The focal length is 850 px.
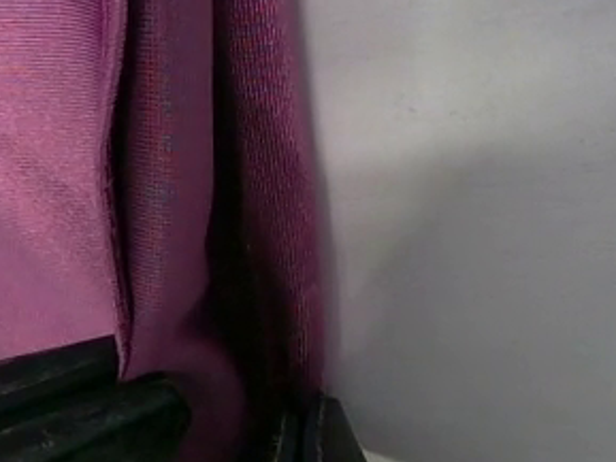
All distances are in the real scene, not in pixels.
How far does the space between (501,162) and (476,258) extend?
0.015 metres

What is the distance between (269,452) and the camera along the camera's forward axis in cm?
11.4

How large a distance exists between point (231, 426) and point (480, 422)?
0.130 feet

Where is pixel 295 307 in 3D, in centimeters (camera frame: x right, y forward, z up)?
(-0.2, 12.6, -1.2)

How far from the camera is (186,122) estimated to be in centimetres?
10.7

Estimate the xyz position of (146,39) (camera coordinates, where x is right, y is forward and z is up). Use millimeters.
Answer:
(-19, 103, 22)

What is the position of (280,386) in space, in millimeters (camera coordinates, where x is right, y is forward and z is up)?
(-4, 132, -25)

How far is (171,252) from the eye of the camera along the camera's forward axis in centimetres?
11.3

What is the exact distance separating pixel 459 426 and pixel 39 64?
0.272 ft

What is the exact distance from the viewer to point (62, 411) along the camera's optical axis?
105mm

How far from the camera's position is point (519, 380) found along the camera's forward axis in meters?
0.122

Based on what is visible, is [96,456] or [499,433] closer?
[96,456]

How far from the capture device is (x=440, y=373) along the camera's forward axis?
0.130 m

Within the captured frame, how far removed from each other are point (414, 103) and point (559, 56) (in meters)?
0.021

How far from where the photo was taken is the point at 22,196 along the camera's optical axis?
0.136m

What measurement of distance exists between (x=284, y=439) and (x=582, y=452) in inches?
1.74

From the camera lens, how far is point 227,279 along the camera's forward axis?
125 millimetres

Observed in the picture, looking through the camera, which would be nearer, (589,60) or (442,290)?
(589,60)

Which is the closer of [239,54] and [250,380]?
[239,54]

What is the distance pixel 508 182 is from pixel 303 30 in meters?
0.035

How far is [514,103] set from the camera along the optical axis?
0.106 meters
